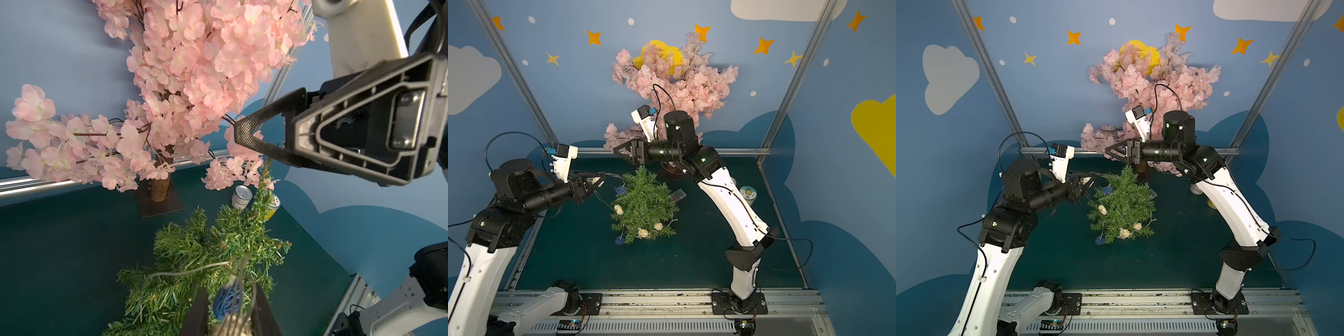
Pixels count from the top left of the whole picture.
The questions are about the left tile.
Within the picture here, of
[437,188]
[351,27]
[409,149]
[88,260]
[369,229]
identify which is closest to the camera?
[409,149]

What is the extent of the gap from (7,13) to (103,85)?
0.161 metres

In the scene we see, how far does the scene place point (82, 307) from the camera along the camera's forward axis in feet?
1.255

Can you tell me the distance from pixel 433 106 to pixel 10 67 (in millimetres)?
592

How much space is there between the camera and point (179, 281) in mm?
227

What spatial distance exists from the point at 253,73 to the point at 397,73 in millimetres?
250

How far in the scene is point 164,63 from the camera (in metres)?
0.359

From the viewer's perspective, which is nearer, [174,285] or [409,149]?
[409,149]

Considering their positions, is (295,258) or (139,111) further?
(295,258)

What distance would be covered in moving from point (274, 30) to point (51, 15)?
0.398 m

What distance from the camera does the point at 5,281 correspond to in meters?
0.372

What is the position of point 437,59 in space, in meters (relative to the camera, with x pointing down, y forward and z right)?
(-0.052, 0.099, 0.110)

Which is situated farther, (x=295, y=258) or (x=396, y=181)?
(x=295, y=258)

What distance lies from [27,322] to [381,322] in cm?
70.7

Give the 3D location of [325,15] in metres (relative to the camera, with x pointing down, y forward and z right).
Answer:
(-0.105, 0.145, 0.075)

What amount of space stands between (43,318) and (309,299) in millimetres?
675

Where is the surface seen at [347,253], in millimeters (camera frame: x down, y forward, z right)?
(326, 734, 503)

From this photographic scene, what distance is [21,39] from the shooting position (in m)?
0.358

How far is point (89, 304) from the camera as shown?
0.389m

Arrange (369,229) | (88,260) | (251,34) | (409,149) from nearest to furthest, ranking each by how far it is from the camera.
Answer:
(409,149)
(251,34)
(88,260)
(369,229)

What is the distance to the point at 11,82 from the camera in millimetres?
380

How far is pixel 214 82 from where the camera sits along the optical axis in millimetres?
327

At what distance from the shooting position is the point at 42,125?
10.20 inches
